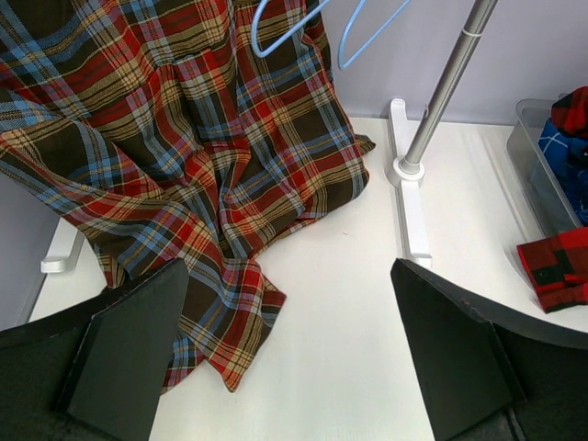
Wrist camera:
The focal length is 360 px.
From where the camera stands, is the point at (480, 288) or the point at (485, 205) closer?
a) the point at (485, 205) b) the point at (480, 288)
b

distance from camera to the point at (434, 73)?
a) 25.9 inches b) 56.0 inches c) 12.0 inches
a

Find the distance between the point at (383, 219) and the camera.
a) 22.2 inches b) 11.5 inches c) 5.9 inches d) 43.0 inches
a

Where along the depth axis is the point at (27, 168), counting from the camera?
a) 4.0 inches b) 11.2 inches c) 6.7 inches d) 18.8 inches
b

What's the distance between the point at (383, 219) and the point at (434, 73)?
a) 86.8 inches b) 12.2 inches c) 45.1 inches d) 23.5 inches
b

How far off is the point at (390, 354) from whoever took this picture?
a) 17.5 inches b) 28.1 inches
a

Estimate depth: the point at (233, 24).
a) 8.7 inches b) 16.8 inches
b

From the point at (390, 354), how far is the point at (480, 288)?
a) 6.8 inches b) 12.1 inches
a

